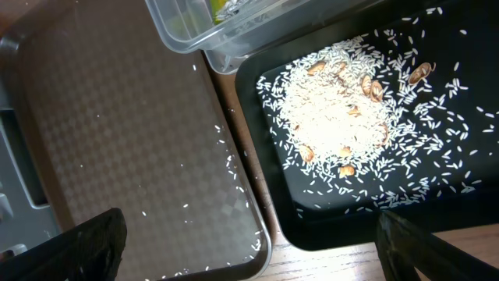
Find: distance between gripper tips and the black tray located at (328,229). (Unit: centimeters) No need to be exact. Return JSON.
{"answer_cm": 19}
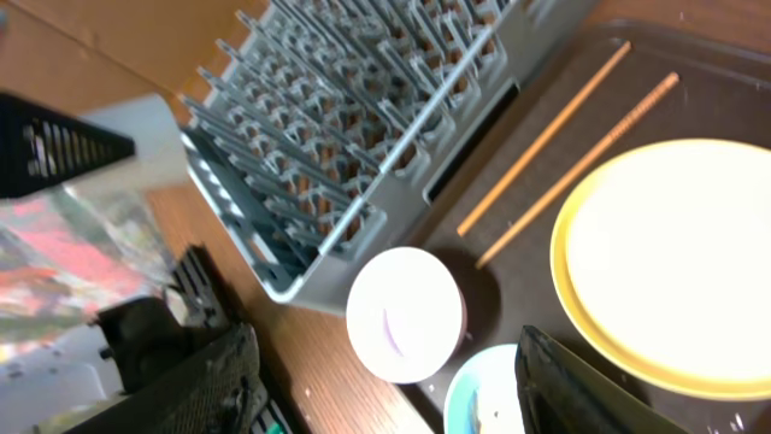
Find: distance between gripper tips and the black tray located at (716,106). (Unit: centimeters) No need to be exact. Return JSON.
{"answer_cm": 37}
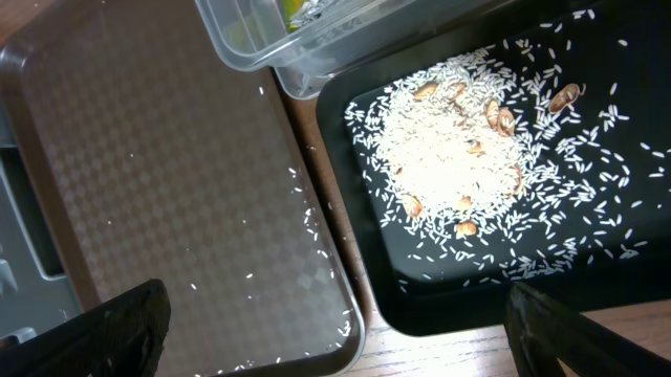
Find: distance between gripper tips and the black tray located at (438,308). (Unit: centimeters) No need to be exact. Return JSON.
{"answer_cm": 19}
